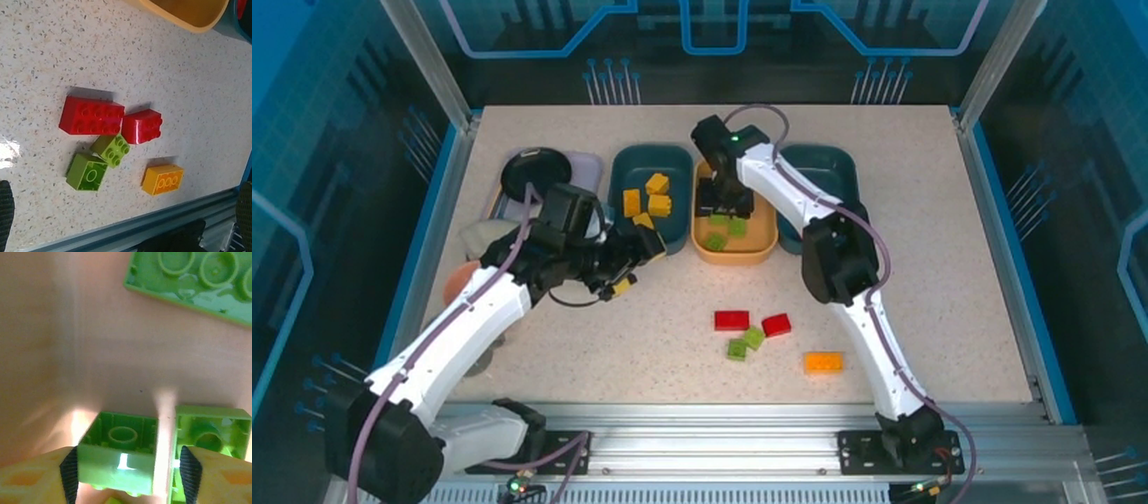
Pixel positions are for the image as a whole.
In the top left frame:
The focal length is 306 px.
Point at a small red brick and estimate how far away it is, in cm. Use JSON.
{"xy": [143, 125], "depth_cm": 35.1}
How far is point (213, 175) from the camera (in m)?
0.58
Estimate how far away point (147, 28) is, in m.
0.34
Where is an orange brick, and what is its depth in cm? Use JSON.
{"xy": [162, 178], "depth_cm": 40.8}
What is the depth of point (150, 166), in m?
0.42
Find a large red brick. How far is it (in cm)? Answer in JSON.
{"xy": [92, 115], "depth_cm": 29.0}
